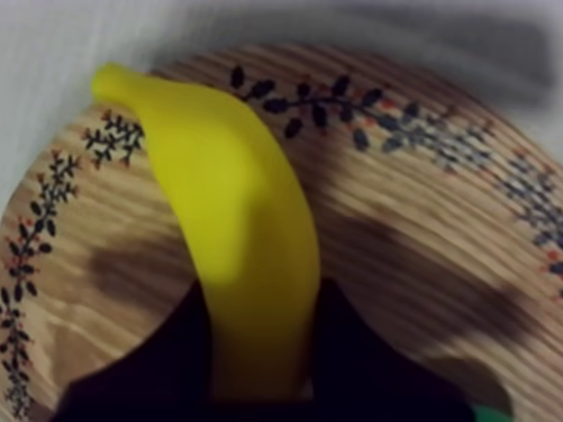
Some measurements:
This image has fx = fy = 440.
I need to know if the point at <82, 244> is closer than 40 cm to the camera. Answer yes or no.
yes

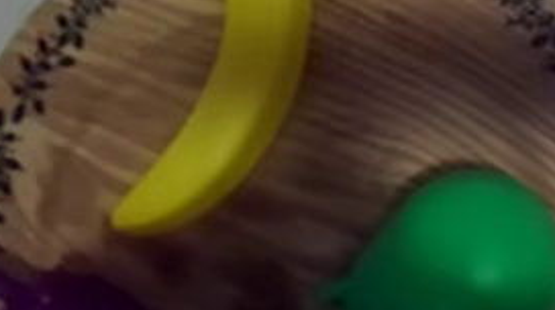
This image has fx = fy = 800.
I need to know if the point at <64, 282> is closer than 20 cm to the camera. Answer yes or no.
no

